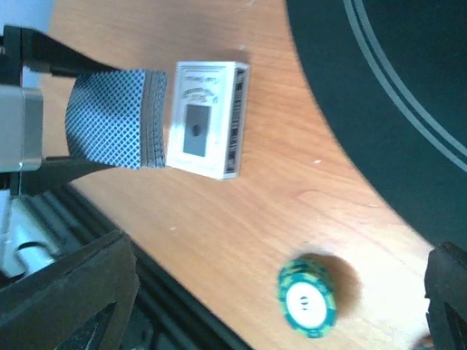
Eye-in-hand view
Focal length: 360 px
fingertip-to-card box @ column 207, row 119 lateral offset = left 6cm
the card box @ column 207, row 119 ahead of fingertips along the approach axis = 18cm
